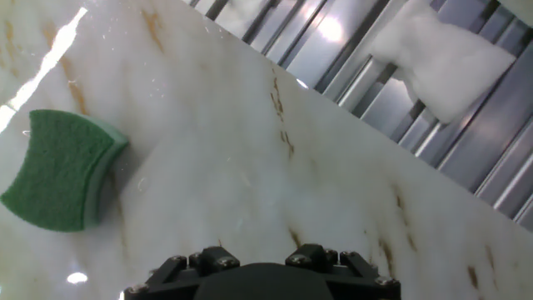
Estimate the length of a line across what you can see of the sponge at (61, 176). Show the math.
True size ~ 10.3 cm
Opposite edges: (43, 228), (83, 115)
Size in pixels = sqrt((83 - 43)**2 + (228 - 115)**2) = 120 px
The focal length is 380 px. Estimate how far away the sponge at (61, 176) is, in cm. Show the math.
Distance = focal length * true size / size in pixels = 380 * 10.3 / 120 = 32.6 cm
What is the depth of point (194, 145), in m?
0.345
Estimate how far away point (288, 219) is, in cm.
33.7
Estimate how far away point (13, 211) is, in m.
0.327
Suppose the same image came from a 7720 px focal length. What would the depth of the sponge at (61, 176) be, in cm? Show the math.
Distance = focal length * true size / size in pixels = 7720 * 10.3 / 120 = 662.6 cm
